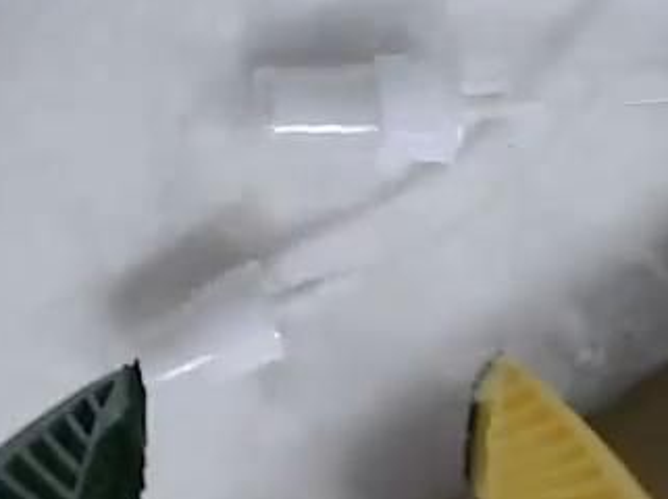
Operator: Give me the range from the camera to the point at column 5, row 491. Measure in centimeters. No need to be exact. Tell me briefly.
Robot: Approximately 10 cm.
Operator: Guess how far the point at column 138, row 169 is from the lens. Measure in centimeters. No need to be exact. Tell me briefly.
Robot: About 20 cm.
Operator: Okay, the point at column 5, row 50 versus the point at column 375, row 464: which one's closer to the camera? Tell me briefly.
Robot: Looks like the point at column 5, row 50.
Operator: Depth of the point at column 556, row 107 from the viewer (centimeters)? No need to be exact. Tell me briefly.
Robot: Depth: 22 cm.
Operator: Find the depth of the point at column 53, row 248. Measure in centimeters. No need to be exact. Tell me briefly.
Robot: Approximately 21 cm.
